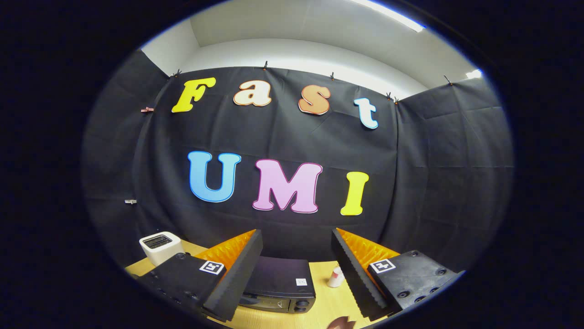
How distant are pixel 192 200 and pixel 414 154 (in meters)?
1.502

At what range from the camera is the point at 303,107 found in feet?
2.780

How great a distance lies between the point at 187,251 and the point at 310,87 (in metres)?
1.409

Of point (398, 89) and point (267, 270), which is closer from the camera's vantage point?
point (267, 270)

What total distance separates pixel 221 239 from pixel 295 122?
939 millimetres

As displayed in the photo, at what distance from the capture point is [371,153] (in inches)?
35.41

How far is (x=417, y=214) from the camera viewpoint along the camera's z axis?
69.5cm

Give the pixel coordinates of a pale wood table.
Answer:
(288, 317)

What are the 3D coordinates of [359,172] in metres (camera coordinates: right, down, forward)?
(0.398, 0.011, 0.880)

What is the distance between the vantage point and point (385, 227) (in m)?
0.877

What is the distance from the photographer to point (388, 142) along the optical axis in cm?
92.7

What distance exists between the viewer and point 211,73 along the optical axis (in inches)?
29.96

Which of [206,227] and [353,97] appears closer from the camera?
[206,227]

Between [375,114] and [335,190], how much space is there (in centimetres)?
70.5

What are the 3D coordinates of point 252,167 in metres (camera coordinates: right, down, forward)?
(-0.238, -0.016, 0.800)

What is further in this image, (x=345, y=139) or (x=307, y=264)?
(x=345, y=139)

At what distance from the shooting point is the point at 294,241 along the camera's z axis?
2.649 ft

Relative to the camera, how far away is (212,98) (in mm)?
768
